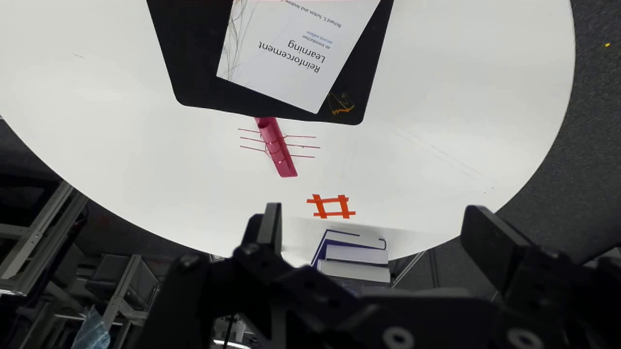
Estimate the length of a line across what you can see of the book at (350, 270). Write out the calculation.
Actual span ≈ 21.4 cm
Opposite edges: (317, 266), (389, 275)
Span in pixels = √((389 - 317)² + (275 - 266)²) = 73 px
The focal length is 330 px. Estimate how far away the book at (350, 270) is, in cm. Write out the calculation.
Depth = focal length · actual span / span in pixels = 330 · 21.4 / 73 = 96.7 cm
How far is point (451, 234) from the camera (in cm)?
96.2
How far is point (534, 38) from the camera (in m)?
0.50
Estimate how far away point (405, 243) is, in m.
1.03
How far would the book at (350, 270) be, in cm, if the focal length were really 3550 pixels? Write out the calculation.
Depth = focal length · actual span / span in pixels = 3550 · 21.4 / 73 = 1040.7 cm
